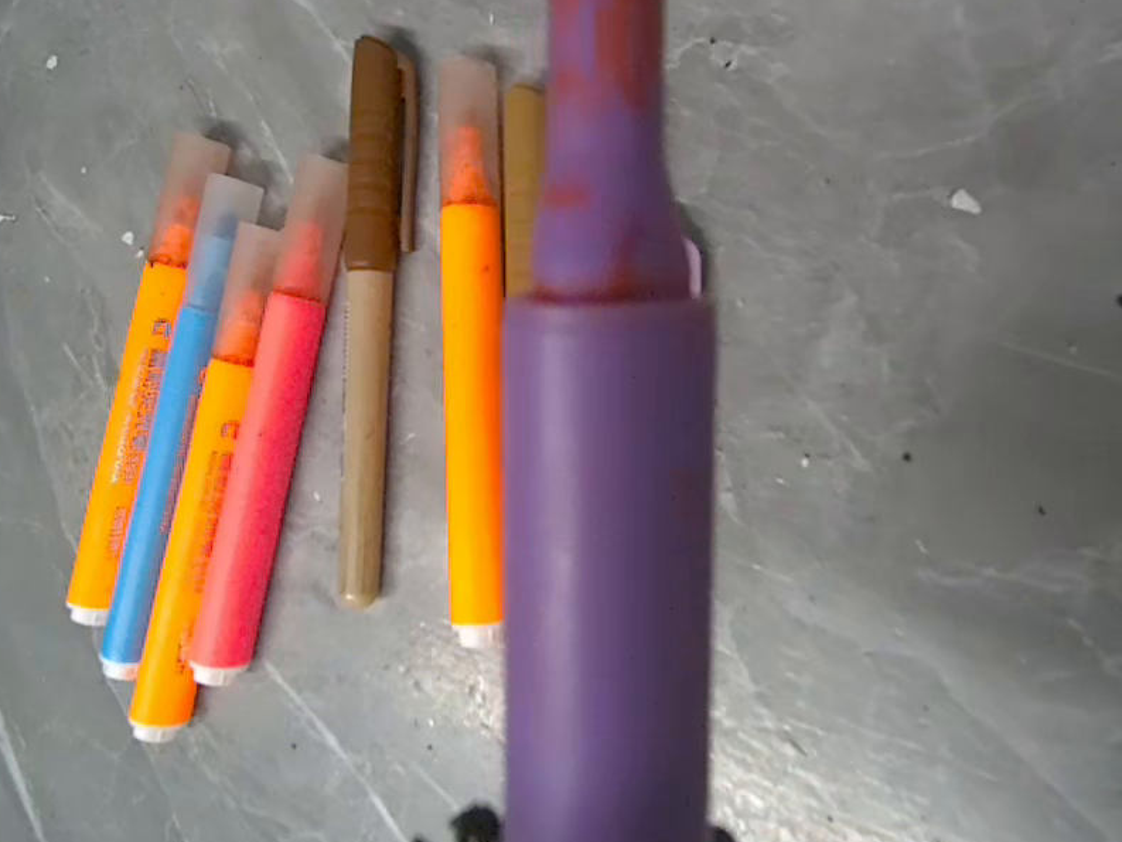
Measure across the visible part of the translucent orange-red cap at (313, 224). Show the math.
Real size ≈ 3.6 cm
Edges: (299, 296), (326, 159)
Size in pixels = √((326 − 299)² + (296 − 159)²) = 140 px
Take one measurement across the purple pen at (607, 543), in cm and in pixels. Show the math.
Real size ≈ 1.4 cm
Edges: (507, 543), (711, 544)
Size in pixels = √((711 − 507)² + (544 − 543)²) = 204 px
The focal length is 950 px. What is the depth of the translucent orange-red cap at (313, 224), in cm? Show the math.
Distance from the camera = focal length × real size / size in pixels = 950 × 3.6 / 140 = 24.4 cm
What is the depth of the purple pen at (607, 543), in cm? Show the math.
Distance from the camera = focal length × real size / size in pixels = 950 × 1.4 / 204 = 6.5 cm
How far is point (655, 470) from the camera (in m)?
0.062
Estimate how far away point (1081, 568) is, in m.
0.183
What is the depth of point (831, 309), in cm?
20.6
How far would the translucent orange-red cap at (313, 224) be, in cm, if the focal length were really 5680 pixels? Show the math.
Distance from the camera = focal length × real size / size in pixels = 5680 × 3.6 / 140 = 146.1 cm
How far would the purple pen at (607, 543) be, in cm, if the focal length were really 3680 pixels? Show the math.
Distance from the camera = focal length × real size / size in pixels = 3680 × 1.4 / 204 = 25.3 cm
